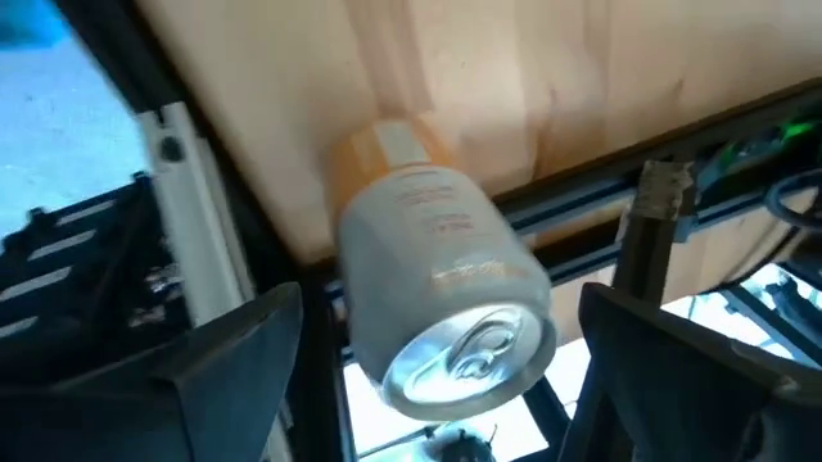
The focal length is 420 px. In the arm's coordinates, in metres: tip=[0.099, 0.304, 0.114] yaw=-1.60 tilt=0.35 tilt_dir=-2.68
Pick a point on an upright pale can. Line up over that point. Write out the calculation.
Upright pale can: at (442, 282)
Spot straight below the gripper: (407, 168)
Offset right in the image ≈ 0.002 m
Offset up in the image ≈ -0.011 m
Image right, in the arm's axes = (cos(yaw), sin(yaw)) = (cos(-1.60), sin(-1.60)) = (-0.029, -1.000)
Image up, in the arm's axes = (-sin(yaw), cos(yaw)) = (1.000, -0.029)
Move = offset right * image right + offset up * image up = 0.002 * (-0.029, -1.000) + (-0.011) * (1.000, -0.029) = (-0.011, -0.002) m
Goal = tip + move = (0.099, 0.304) + (-0.011, -0.002) = (0.088, 0.302) m
Length of the move = sqrt((-0.011)^2 + (-0.002)^2) = 0.011 m
Lined up before moving (within 0.02 m)? 0.011 < 0.02, so yes
